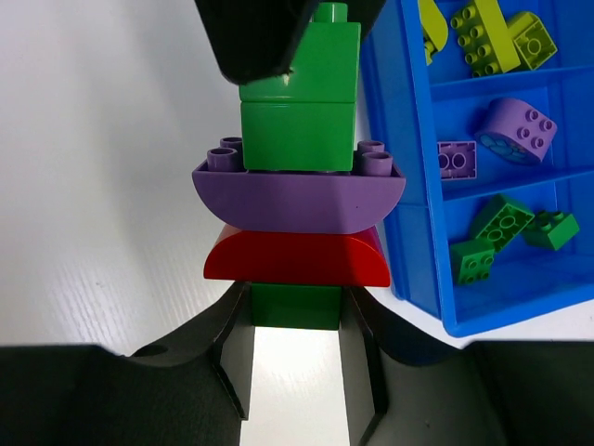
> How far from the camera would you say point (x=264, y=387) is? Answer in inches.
12.0 in
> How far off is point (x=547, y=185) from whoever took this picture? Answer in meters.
0.349 m
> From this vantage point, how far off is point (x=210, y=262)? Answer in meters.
0.120 m
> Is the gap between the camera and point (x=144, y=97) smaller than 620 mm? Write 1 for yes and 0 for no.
1
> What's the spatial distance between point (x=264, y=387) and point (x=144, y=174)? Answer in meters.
0.196 m
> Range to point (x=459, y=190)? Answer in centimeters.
29.8 cm
